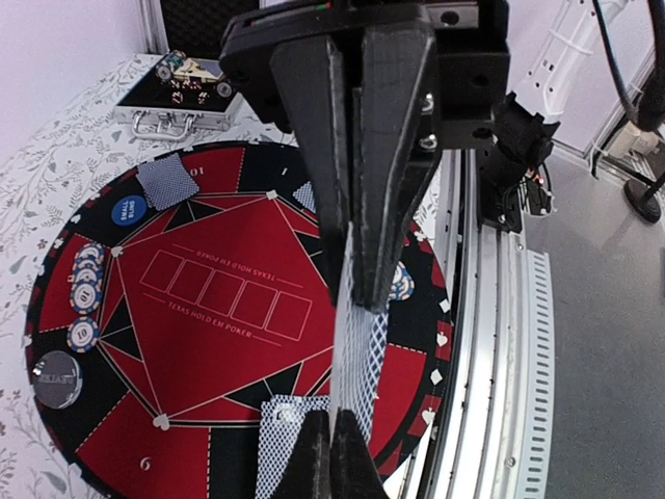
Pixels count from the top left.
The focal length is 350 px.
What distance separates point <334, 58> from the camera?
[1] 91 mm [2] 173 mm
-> [1] 91 mm
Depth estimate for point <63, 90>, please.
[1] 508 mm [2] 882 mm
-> [1] 508 mm
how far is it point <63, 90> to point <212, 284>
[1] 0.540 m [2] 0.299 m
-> [1] 0.540 m
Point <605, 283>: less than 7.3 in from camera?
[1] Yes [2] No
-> [2] No
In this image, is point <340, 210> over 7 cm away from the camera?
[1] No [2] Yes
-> [2] Yes
